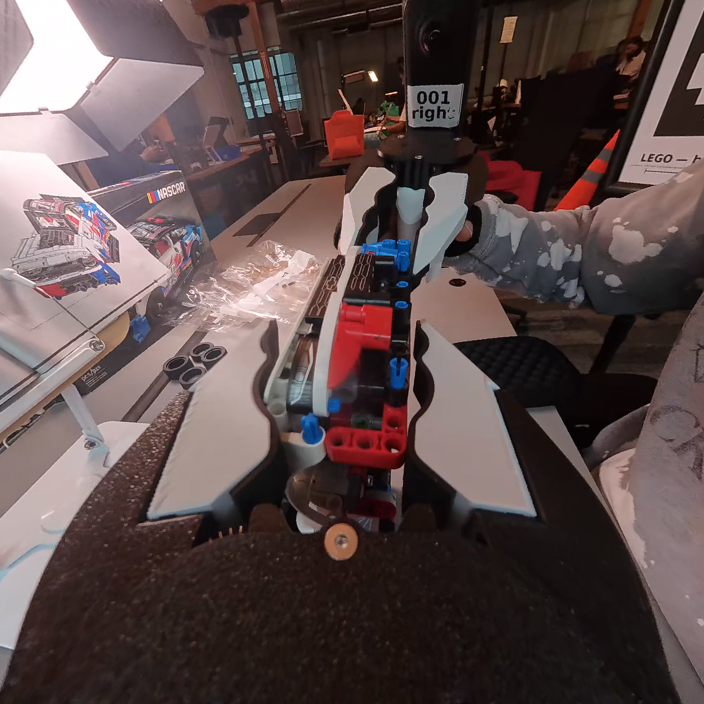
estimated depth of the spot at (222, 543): 0.051 metres
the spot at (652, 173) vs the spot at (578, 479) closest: the spot at (578, 479)
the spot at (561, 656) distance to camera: 0.040 metres
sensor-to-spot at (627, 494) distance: 0.263 metres
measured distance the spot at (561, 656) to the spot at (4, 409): 0.363 metres
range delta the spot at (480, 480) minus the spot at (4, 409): -0.170 metres
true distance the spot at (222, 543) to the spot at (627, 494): 0.354 metres
